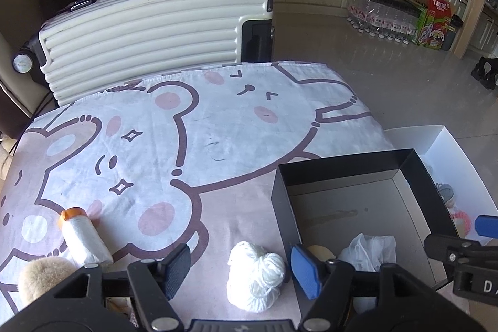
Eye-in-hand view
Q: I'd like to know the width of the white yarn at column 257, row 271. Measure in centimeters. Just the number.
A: 5.1
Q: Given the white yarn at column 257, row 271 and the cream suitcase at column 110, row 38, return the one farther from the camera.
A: cream suitcase
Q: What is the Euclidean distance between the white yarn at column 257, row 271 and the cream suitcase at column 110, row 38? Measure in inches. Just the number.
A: 18.1
